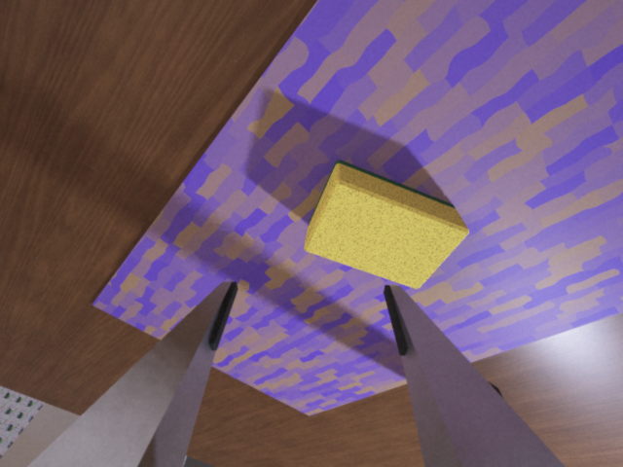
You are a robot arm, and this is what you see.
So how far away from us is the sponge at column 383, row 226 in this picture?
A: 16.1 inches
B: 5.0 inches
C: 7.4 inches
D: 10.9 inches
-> C
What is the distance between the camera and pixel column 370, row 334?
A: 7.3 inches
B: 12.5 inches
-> B
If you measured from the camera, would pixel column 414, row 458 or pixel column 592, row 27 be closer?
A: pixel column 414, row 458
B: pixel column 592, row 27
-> B
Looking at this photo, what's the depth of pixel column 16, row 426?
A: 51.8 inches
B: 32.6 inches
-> A
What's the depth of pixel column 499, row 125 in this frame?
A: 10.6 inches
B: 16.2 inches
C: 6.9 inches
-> C
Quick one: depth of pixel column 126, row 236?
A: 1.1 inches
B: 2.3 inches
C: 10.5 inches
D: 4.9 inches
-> C
